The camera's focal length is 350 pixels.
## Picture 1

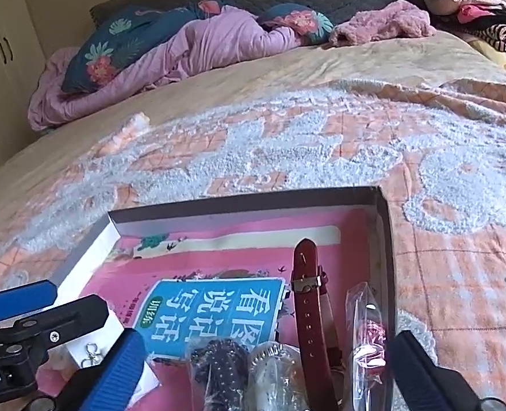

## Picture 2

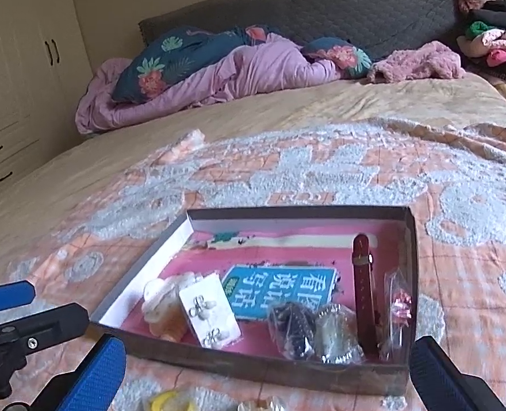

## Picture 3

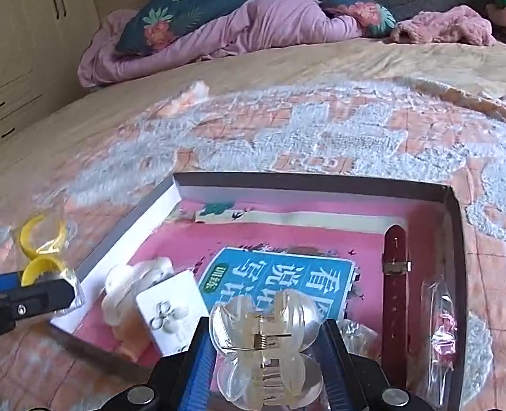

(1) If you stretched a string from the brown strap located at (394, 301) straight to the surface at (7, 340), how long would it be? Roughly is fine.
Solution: Roughly 35 cm in a straight line.
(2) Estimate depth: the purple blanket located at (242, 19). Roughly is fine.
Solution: 138 cm.
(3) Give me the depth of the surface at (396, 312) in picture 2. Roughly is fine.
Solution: Roughly 25 cm.
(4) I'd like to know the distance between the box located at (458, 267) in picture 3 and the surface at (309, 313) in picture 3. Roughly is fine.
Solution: approx 16 cm
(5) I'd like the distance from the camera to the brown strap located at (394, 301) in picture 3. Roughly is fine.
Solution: Around 17 cm.
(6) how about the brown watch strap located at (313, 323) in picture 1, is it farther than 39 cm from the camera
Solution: No
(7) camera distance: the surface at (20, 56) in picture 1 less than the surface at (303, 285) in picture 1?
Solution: No
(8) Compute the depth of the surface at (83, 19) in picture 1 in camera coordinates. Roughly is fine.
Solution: Its depth is about 219 cm.
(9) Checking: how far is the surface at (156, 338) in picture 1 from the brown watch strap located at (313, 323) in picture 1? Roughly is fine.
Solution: It's about 14 cm.
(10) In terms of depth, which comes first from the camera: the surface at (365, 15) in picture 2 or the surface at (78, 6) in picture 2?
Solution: The surface at (365, 15) in picture 2 is nearer the lens.
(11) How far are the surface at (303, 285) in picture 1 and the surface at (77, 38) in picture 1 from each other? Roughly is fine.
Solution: About 287 cm, straight-line.
